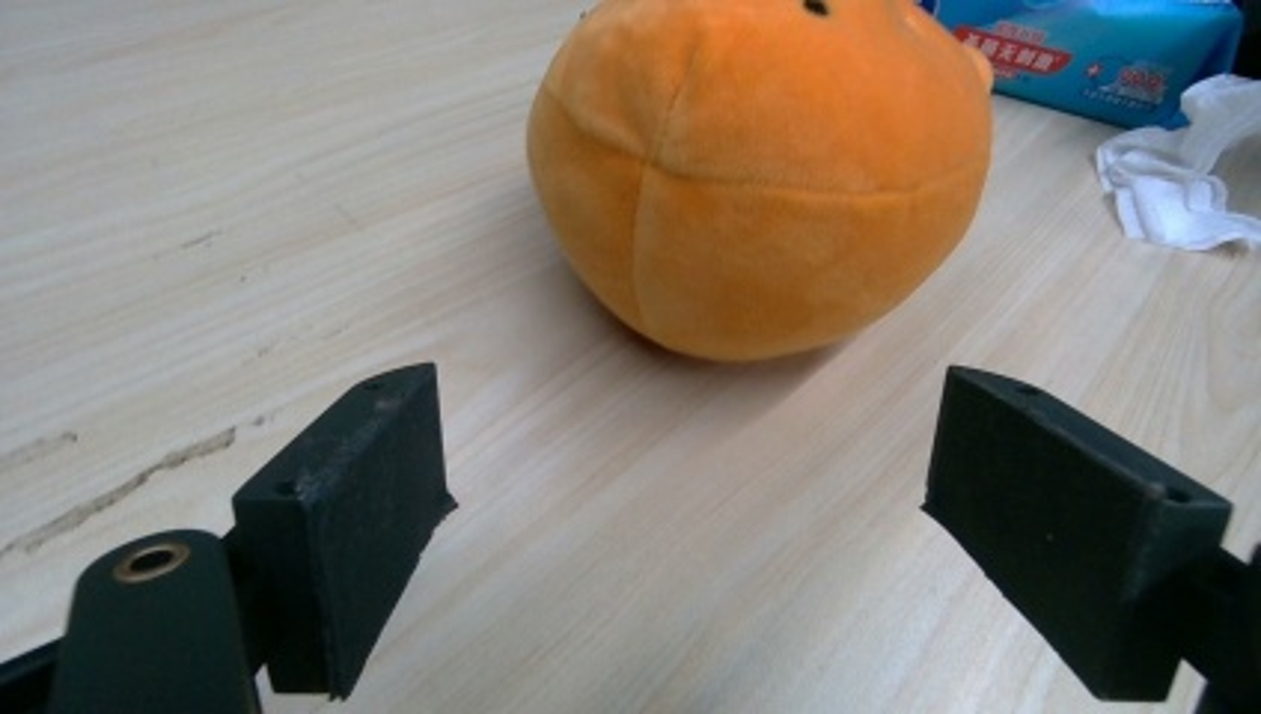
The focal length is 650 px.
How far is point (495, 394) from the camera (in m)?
0.189
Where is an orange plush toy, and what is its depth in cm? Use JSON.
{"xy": [765, 168], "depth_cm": 13.2}
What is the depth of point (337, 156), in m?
0.255
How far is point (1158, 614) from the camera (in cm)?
6.5
